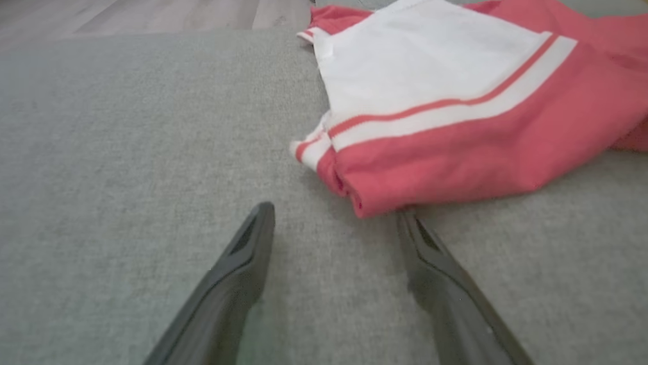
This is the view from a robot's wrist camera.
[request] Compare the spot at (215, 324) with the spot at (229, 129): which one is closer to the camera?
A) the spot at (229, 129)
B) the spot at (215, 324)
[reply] B
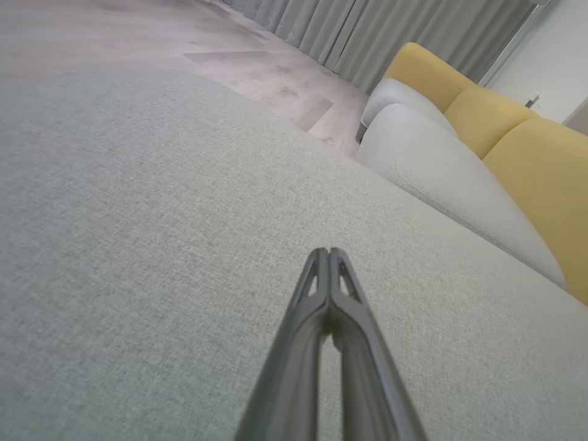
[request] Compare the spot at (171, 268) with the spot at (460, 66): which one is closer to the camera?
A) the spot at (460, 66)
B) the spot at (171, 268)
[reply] B
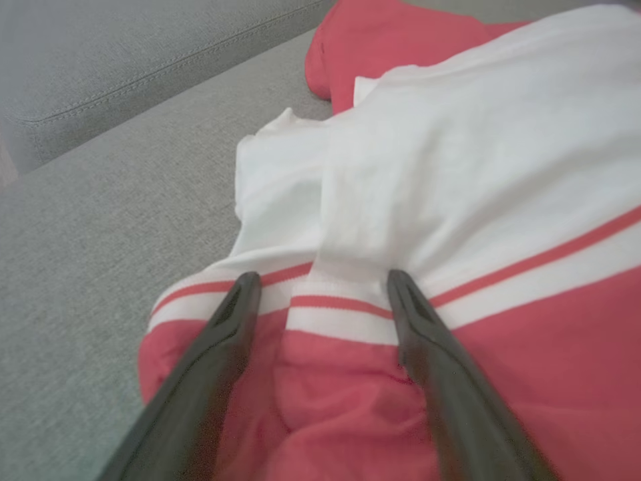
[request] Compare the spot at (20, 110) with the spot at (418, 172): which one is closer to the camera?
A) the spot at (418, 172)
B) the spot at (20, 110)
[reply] A
